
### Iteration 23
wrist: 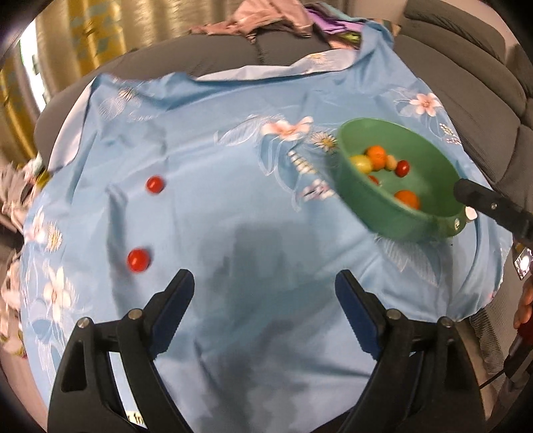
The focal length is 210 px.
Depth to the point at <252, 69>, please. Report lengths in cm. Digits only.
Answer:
47.3
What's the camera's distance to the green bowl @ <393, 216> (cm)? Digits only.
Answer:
18.1

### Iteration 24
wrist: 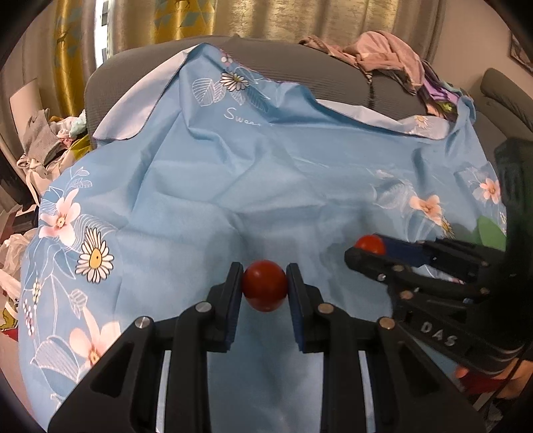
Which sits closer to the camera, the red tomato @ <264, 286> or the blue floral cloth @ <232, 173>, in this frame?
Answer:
red tomato
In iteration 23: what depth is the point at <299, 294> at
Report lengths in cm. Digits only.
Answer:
18.8
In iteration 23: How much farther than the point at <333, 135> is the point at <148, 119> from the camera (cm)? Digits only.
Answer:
6.6
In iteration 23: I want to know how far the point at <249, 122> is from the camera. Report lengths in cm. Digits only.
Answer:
32.0
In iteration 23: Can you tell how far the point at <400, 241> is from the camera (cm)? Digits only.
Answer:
22.2
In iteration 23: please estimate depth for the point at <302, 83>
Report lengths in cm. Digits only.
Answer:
50.6
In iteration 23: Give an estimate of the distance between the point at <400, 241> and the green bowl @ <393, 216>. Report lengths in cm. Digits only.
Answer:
6.8
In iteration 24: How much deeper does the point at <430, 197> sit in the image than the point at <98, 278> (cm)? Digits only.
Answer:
14.0
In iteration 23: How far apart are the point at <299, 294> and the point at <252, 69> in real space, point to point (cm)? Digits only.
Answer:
57.9
